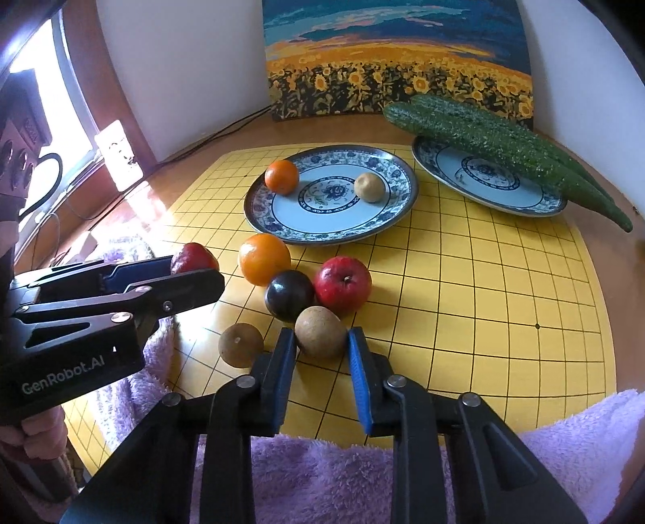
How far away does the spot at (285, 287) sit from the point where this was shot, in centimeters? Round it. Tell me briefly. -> In this image, the depth of the spot at (285, 287) is roughly 13 centimeters.
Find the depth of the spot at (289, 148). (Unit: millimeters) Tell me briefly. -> The distance from the camera to the spot at (289, 148) is 299 millimeters.
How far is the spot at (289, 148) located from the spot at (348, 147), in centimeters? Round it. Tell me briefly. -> Straight-line distance, the spot at (289, 148) to the spot at (348, 147): 10 centimeters.
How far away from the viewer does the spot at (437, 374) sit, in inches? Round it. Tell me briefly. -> Relative to the camera, the spot at (437, 374) sits at a depth of 4 inches.
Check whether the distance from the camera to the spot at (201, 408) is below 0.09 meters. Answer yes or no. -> Yes
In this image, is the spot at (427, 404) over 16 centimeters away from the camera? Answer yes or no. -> No
